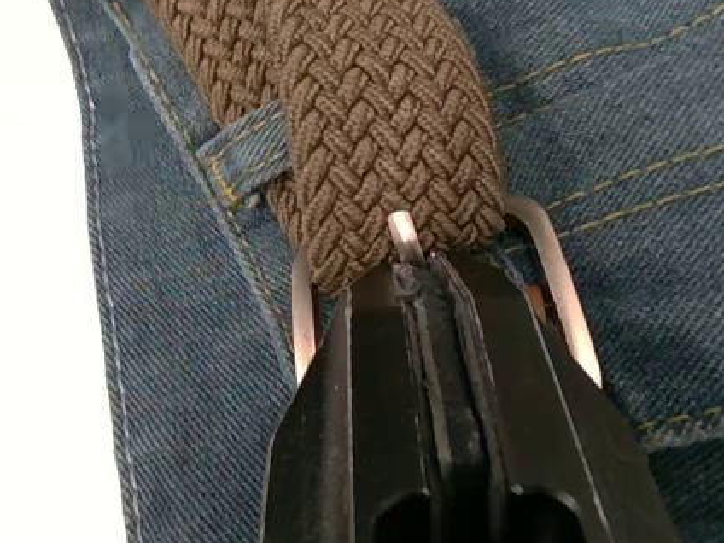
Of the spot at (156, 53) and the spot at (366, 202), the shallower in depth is the spot at (366, 202).
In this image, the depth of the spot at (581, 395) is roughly 6.4 centimeters.
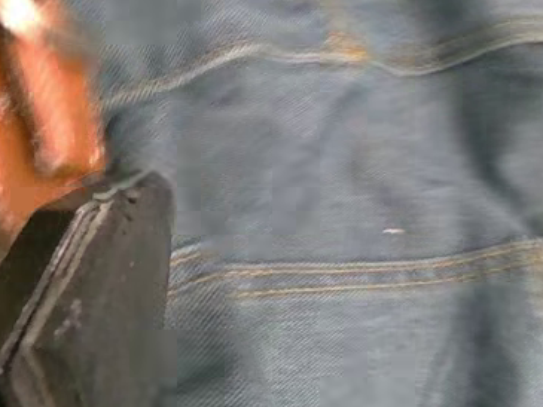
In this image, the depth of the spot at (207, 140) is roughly 14.8 centimeters.
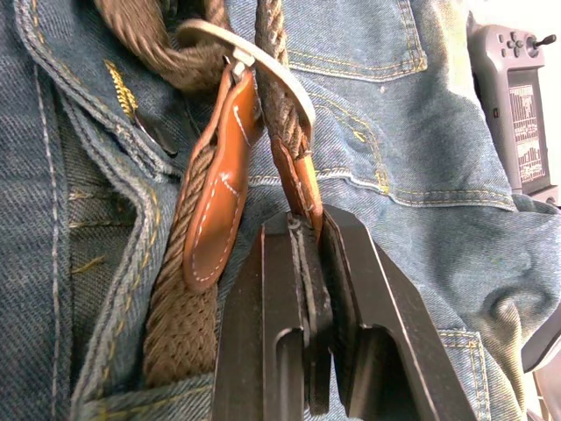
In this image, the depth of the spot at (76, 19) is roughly 9.6 centimeters.
